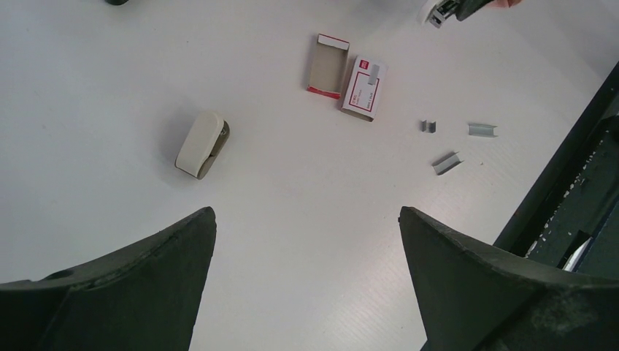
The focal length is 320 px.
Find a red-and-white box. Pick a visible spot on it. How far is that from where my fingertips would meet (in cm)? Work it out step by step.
Where the fingertips would meet: pixel (307, 214), depth ~ 14.9 cm
Red-and-white box: pixel (362, 99), depth ~ 35.1 cm
Forward = object depth - fingertip depth = 35.1 - 14.9 = 20.2 cm
Right of the fingertips ~ 5.8 cm
Down from the fingertips ~ -10.5 cm
Straight-line distance = sqrt(forward**2 + right**2 + down**2) = sqrt(20.2**2 + 5.8**2 + (-10.5)**2) = 23.5 cm
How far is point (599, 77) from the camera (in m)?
0.435
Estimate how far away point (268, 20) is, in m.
0.358
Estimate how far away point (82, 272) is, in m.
0.075
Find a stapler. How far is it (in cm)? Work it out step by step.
Position in the image: (209, 131)
Edge pixels: (187, 172), (219, 115)
Size in the image = sqrt((219 - 187)**2 + (172 - 115)**2) = 65 px
Actual size ~ 6.1 cm
Distance = focal length * actual size / size in the image = 320 * 6.1 / 65 = 30.0 cm
